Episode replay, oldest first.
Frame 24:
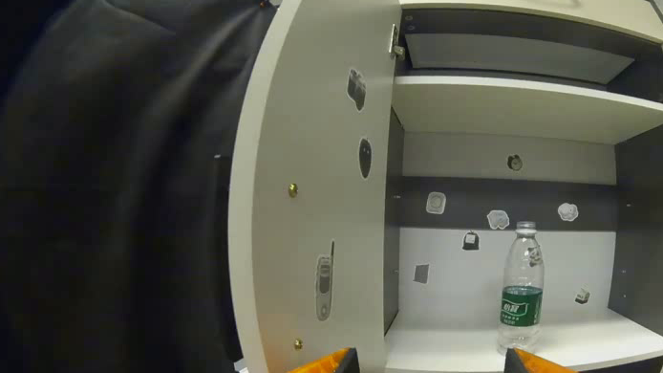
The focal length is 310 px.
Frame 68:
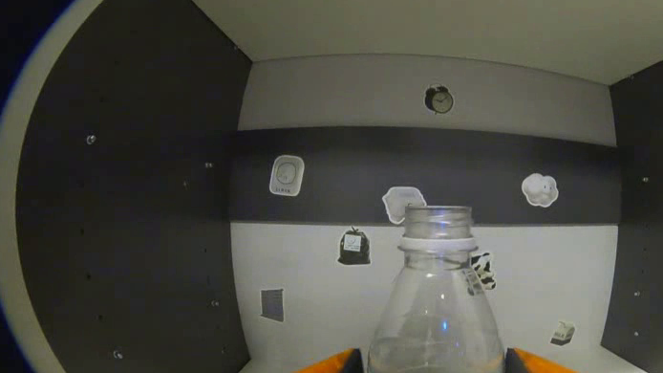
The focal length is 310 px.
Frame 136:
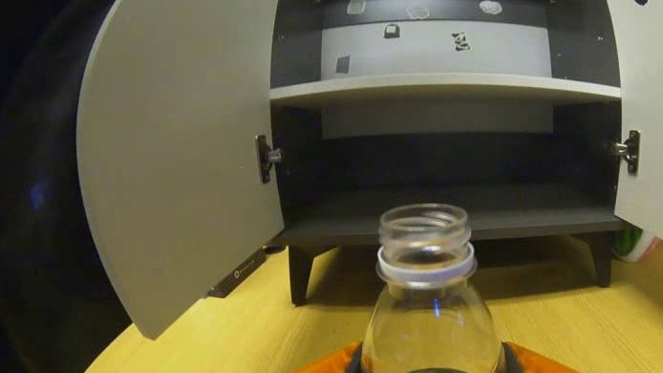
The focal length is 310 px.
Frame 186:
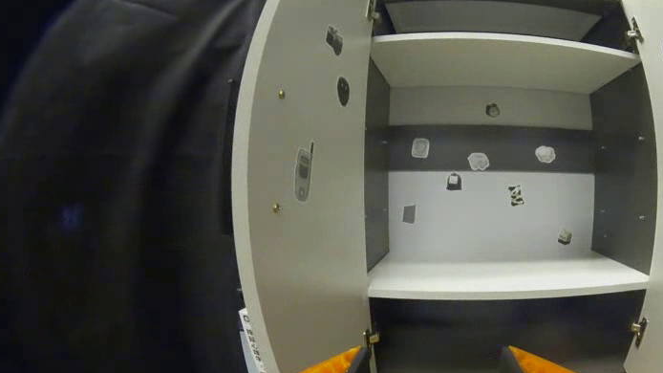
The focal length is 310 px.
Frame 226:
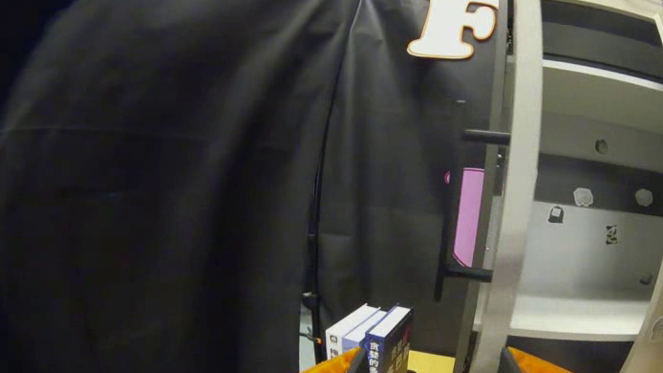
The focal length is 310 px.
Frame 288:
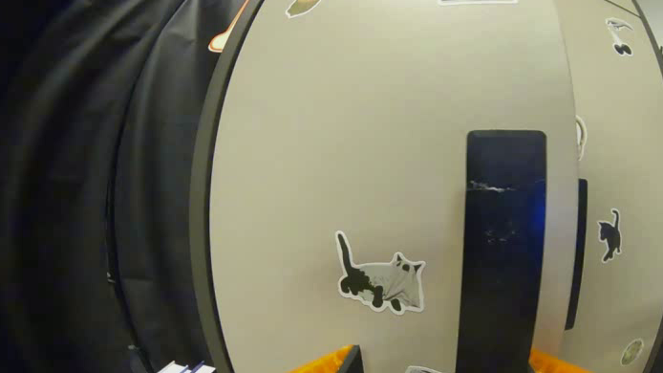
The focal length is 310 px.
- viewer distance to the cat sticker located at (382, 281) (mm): 134
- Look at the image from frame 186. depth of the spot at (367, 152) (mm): 511
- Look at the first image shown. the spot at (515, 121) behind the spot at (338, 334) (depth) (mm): 276
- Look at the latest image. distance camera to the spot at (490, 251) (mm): 95
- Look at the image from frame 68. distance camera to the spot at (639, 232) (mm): 211
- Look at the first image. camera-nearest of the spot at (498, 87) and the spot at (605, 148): spot at (498, 87)
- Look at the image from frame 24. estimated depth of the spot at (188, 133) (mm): 643
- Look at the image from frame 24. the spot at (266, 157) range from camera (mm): 136
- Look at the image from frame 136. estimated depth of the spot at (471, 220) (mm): 343
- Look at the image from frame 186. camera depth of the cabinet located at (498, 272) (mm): 442
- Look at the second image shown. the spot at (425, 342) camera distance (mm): 104
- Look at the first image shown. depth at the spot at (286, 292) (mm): 145
